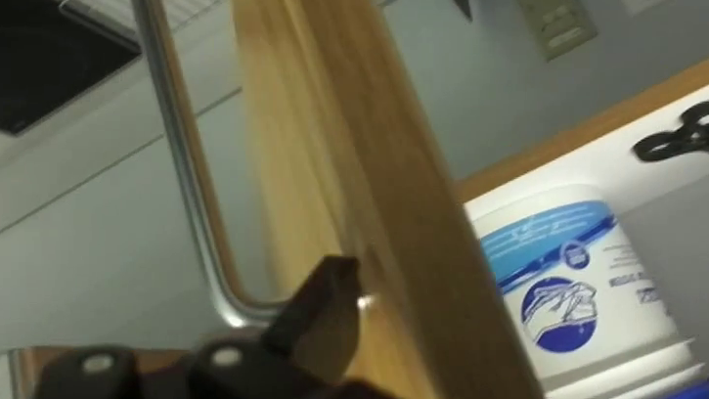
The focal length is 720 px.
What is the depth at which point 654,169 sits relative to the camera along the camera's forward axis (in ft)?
2.01

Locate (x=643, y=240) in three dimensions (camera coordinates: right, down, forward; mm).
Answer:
(287, 40, 700)

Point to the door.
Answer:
(381, 141)

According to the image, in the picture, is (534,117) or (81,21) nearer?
(534,117)

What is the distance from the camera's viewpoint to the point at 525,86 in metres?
0.90

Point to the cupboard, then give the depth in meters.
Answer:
(660, 97), 0.481 meters

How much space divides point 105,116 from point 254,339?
1.12 m

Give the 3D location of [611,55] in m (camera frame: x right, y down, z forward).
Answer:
(0.314, -0.176, 0.855)

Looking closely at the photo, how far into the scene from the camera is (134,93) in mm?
1140

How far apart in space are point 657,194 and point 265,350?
653 mm

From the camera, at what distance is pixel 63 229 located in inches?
45.67

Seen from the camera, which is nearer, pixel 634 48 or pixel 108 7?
pixel 634 48

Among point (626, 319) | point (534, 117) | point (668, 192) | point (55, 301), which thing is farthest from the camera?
point (55, 301)

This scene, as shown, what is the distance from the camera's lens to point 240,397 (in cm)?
11.1

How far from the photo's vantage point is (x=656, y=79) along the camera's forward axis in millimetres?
827

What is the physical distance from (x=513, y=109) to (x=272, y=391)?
83.1cm

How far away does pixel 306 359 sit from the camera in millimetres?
111

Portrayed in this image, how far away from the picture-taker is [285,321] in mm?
121

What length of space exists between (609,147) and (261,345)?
0.46 metres
